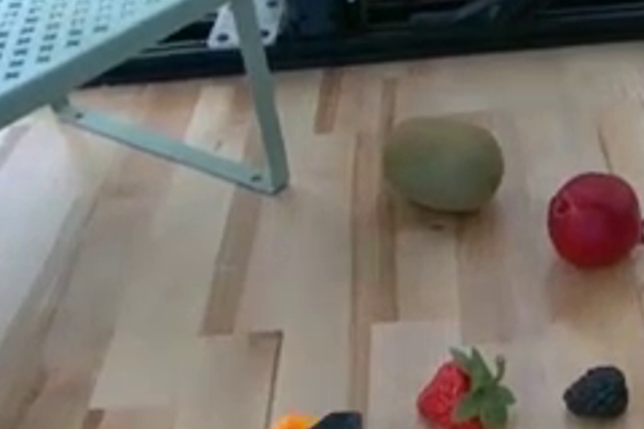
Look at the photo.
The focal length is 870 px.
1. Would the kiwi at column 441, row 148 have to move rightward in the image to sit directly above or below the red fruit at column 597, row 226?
Yes
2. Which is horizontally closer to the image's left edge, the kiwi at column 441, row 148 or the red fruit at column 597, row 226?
The kiwi
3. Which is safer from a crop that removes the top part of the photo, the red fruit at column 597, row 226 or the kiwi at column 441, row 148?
The red fruit
